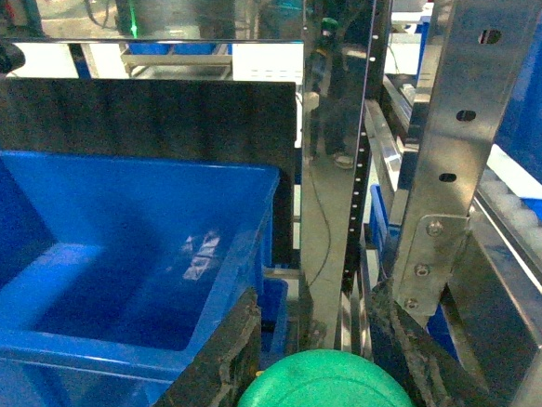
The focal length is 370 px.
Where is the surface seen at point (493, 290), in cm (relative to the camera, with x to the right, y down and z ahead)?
(15.7, 6.1, 25.6)

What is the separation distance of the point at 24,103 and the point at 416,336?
0.677 meters

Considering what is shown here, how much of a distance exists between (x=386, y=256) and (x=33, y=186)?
0.576 m

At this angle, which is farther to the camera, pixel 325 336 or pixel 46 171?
pixel 46 171

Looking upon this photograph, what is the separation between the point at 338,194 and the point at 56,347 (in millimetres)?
227

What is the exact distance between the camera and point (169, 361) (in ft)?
0.820

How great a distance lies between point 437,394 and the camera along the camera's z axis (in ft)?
0.205

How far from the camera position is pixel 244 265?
35.1cm

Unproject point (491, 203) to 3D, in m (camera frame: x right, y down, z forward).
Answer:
(0.242, 0.000, 0.401)

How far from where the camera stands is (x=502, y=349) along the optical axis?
0.236 meters

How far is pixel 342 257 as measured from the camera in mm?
302

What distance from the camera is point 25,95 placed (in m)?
0.577

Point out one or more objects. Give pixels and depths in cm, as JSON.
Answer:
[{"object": "green button", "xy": [326, 392], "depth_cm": 7.0}]

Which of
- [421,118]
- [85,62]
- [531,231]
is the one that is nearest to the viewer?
[421,118]

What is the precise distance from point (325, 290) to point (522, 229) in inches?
8.04

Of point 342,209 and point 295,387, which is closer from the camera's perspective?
point 295,387

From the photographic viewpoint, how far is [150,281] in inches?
22.77

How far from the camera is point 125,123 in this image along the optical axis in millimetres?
566
